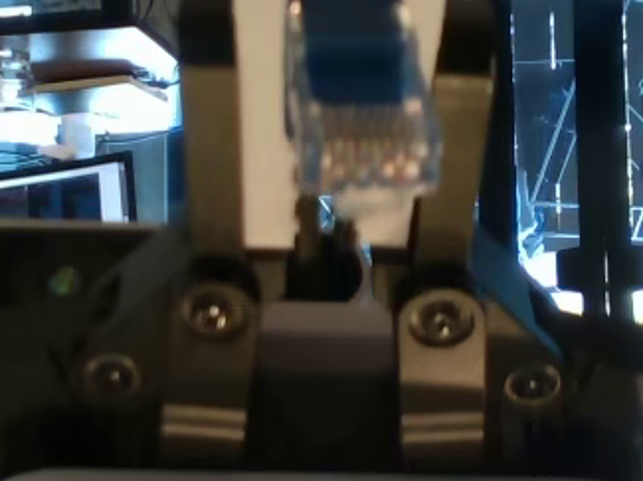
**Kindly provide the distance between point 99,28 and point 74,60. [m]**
Approx. 0.14 m

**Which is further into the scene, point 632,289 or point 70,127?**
Point 632,289

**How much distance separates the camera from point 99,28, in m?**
Approx. 1.74 m

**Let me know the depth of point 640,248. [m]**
Approx. 2.52 m

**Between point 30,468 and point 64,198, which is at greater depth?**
Point 64,198

